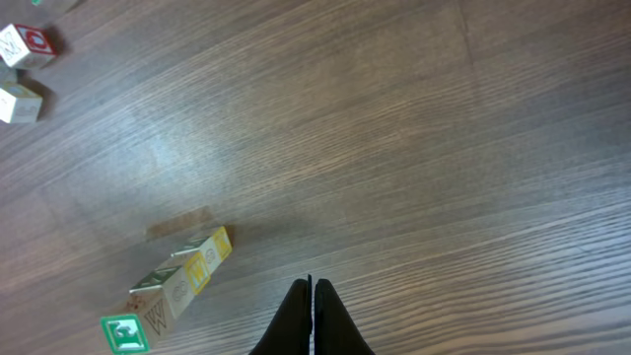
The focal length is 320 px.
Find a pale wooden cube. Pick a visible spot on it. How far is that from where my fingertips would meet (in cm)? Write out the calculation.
Where the fingertips would meet: pixel (311, 294), depth ≈ 9.5 cm
Pale wooden cube: pixel (27, 52), depth ≈ 30.6 cm
Forward = object depth - fingertip depth = 30.6 - 9.5 = 21.1 cm
Right of the fingertips ≈ -27.5 cm
Down from the fingertips ≈ -15.4 cm
Total distance = sqrt(forward^2 + right^2 + down^2) = sqrt(21.1^2 + (-27.5)^2 + (-15.4)^2) = 37.9 cm
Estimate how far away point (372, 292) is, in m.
0.344
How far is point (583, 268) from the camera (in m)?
0.308
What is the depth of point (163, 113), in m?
0.332
